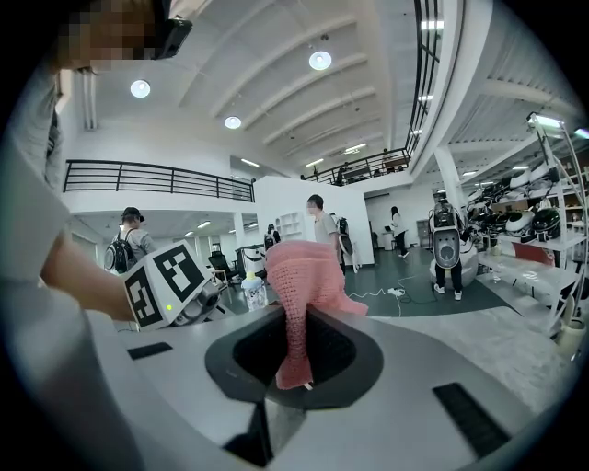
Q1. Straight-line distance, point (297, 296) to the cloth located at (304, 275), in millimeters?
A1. 16 millimeters.

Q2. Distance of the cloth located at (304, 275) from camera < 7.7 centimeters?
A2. No.

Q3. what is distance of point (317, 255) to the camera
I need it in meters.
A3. 0.112 meters.

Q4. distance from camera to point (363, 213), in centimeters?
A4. 348.6 centimeters.

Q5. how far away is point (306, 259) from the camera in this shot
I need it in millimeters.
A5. 106 millimeters.

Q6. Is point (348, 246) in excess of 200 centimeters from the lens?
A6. Yes.

